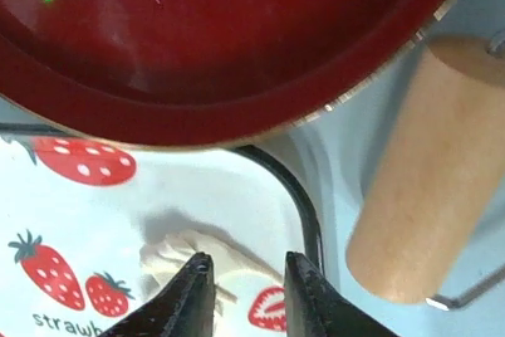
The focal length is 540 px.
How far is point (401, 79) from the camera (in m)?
0.200
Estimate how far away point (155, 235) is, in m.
0.296
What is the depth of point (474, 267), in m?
0.230
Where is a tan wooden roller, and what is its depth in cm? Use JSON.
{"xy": [477, 96], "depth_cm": 15.8}
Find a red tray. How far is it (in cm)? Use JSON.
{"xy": [170, 18], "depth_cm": 22.4}
